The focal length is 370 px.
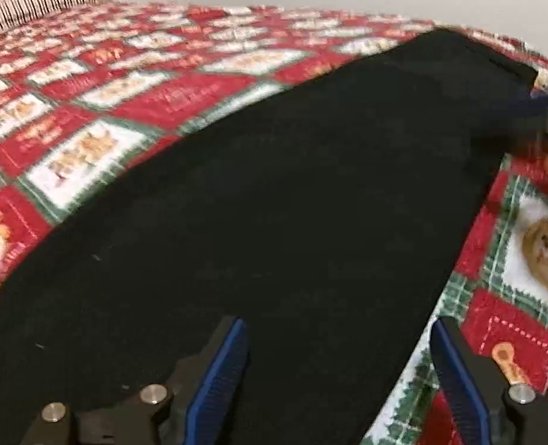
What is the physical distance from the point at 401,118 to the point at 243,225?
0.125 metres

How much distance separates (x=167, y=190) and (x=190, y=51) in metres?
0.351

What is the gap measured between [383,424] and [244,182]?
0.403ft

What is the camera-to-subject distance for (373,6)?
1279 mm

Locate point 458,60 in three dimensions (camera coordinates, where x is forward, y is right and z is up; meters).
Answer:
(0.276, 0.163, 0.152)

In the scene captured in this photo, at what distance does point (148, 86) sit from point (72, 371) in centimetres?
26.7

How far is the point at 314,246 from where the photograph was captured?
152 mm

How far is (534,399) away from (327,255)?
3.93 inches

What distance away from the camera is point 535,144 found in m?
0.136

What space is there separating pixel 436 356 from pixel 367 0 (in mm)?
1562

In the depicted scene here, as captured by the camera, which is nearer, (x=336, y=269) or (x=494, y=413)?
(x=494, y=413)

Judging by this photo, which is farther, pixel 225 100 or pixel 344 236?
pixel 225 100

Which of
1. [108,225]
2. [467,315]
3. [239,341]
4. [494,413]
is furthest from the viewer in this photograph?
[108,225]

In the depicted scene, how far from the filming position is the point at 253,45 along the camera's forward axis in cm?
41.8

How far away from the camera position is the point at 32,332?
0.397 feet

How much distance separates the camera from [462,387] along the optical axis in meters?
0.076

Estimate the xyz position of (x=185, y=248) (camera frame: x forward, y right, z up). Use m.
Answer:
(0.150, -0.038, -0.011)

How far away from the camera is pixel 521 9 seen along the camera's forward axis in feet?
3.207

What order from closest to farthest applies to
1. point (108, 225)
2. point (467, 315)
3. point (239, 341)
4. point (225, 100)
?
point (239, 341), point (467, 315), point (108, 225), point (225, 100)

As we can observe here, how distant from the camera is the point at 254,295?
137 mm

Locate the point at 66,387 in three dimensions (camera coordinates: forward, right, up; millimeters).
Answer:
(107, -79, -58)

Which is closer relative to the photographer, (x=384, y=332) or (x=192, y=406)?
(x=192, y=406)

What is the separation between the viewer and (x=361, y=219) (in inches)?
6.35
